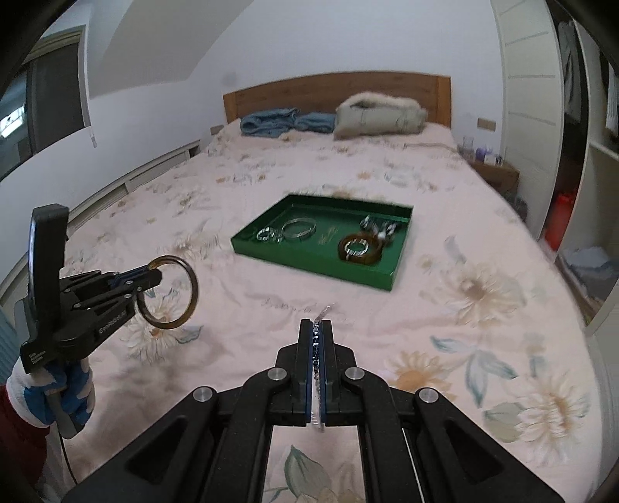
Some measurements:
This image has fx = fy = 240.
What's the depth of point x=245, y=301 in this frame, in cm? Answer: 33.5
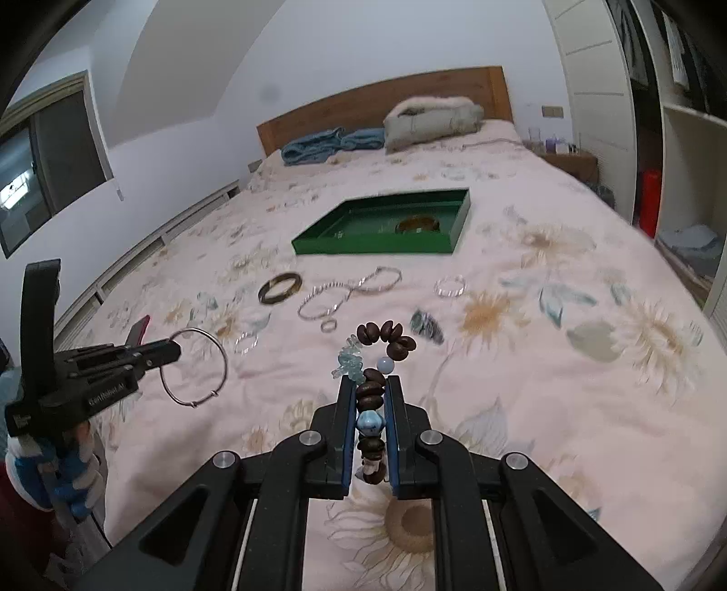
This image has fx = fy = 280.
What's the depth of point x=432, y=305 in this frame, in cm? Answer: 30.6
